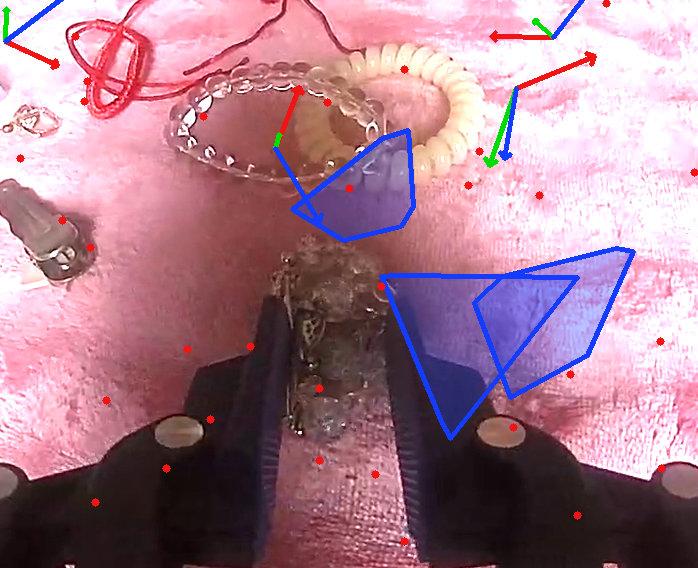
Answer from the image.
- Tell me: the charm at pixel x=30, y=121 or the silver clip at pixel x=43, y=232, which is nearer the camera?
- the silver clip
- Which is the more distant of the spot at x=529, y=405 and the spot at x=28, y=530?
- the spot at x=529, y=405
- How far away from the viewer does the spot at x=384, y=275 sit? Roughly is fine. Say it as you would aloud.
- fourteen centimetres
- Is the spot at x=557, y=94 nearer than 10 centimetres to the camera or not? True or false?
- false
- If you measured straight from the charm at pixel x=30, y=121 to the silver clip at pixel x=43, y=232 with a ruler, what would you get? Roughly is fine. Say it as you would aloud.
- six centimetres
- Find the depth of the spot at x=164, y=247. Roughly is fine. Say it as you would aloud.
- fifteen centimetres
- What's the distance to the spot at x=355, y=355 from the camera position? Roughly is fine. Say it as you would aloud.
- thirteen centimetres
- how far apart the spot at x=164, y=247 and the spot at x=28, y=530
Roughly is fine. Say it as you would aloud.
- ten centimetres
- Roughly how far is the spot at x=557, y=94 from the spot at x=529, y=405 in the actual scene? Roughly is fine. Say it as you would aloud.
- ten centimetres
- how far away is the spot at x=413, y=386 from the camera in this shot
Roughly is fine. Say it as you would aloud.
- ten centimetres
